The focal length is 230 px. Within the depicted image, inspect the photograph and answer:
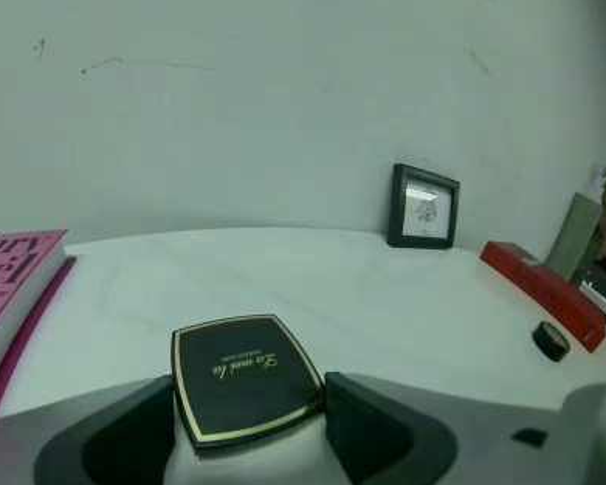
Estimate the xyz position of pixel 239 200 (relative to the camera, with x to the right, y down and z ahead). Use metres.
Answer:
(-0.075, -0.052, 0.275)

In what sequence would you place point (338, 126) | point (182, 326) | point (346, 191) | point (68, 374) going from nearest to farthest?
point (68, 374) < point (182, 326) < point (338, 126) < point (346, 191)

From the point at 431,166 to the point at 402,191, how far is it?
0.09 meters

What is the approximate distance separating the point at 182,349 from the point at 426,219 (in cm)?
38.3

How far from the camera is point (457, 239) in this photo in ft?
1.47

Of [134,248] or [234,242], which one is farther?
[234,242]

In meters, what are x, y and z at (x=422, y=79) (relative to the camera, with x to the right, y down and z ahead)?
(0.174, -0.223, 0.292)

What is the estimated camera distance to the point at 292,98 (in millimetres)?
246

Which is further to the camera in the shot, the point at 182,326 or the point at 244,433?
the point at 182,326

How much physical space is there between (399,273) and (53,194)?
0.42m

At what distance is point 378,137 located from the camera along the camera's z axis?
307 millimetres

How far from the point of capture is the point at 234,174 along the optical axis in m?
0.26

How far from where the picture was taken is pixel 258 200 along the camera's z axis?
284 mm

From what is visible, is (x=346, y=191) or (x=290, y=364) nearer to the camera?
(x=290, y=364)

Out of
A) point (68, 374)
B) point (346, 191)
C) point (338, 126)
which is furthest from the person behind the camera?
point (346, 191)

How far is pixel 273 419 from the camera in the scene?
3.48 inches

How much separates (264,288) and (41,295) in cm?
17.9

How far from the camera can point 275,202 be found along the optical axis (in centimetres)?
29.4

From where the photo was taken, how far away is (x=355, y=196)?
334mm

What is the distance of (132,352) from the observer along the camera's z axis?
4.00 inches

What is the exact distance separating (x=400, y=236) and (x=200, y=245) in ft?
0.89

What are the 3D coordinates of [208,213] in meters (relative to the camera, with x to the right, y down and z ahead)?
(-0.112, -0.037, 0.266)

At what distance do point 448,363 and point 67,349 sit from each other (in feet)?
0.87
